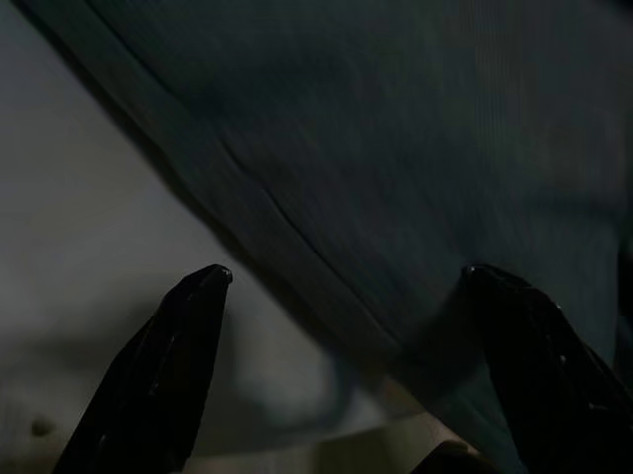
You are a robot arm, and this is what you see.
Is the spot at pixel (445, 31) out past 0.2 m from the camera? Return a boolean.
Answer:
false
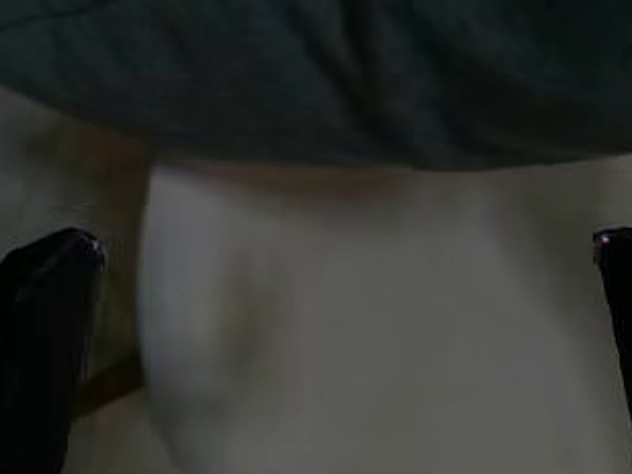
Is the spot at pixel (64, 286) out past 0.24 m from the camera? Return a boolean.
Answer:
false
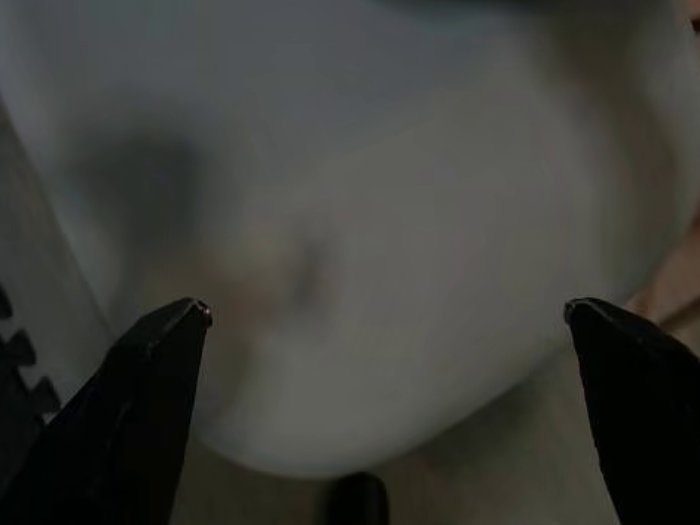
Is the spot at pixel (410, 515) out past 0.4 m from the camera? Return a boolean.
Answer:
true
